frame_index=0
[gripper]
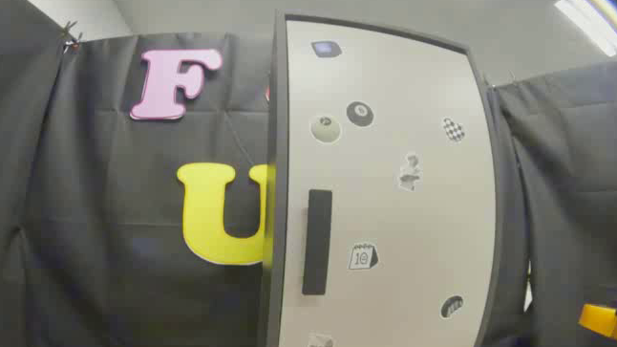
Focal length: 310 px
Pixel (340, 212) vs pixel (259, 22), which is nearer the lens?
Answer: pixel (340, 212)
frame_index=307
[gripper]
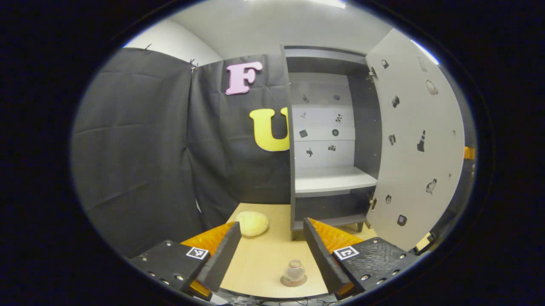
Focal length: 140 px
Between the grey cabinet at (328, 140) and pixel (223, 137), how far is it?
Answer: 0.676 meters
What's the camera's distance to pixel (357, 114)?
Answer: 0.599 meters
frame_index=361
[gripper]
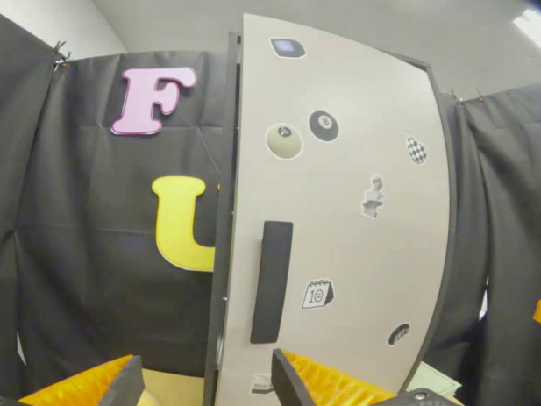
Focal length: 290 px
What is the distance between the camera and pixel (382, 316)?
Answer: 0.416 meters
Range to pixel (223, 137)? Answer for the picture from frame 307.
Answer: 0.889 meters
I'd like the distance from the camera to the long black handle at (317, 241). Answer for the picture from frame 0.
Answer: 0.379 meters
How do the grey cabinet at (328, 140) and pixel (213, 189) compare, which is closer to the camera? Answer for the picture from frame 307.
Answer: the grey cabinet at (328, 140)
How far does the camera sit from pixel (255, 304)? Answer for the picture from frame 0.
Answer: 0.749 meters
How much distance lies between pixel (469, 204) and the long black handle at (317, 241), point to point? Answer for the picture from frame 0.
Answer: 0.281 meters
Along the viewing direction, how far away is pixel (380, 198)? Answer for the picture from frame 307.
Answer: 0.384 meters
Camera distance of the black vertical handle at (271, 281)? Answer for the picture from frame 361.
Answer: 0.366 meters
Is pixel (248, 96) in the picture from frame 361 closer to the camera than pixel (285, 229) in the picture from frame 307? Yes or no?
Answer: yes
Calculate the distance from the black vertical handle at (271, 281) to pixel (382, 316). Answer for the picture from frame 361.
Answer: 0.224 meters
